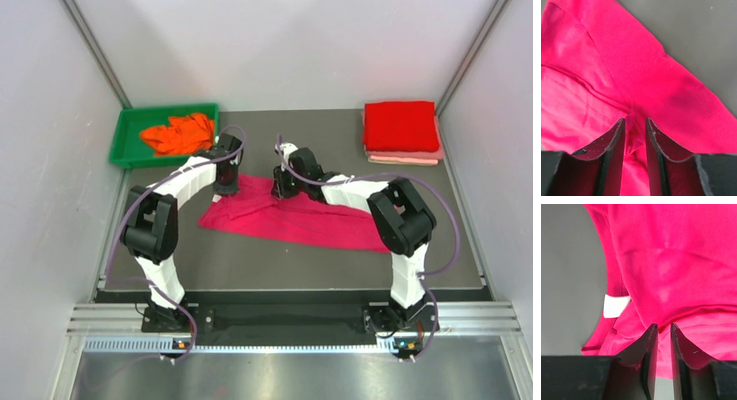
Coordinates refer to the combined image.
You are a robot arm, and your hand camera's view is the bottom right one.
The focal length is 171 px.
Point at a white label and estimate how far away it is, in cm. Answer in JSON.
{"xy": [614, 306], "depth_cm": 16.9}
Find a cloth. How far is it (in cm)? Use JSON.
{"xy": [708, 265], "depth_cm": 14.9}
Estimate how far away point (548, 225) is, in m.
0.155
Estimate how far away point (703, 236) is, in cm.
14.2
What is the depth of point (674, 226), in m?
0.143
